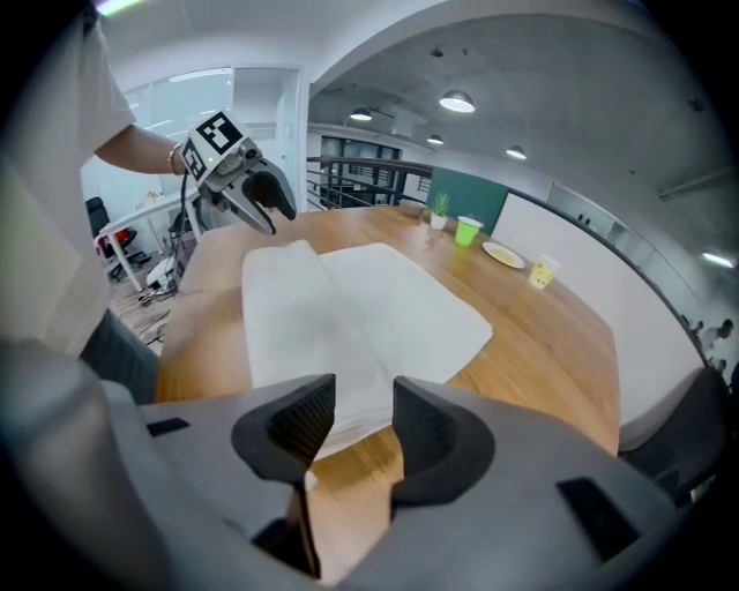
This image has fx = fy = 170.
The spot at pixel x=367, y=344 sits 21.0 cm from the camera.
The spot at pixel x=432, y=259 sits 39.9 cm from the camera.
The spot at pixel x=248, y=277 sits 28.0 cm from the camera.
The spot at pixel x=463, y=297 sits 30.2 cm from the camera.
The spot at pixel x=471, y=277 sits 36.0 cm from the camera.
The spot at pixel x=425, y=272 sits 35.0 cm from the camera.
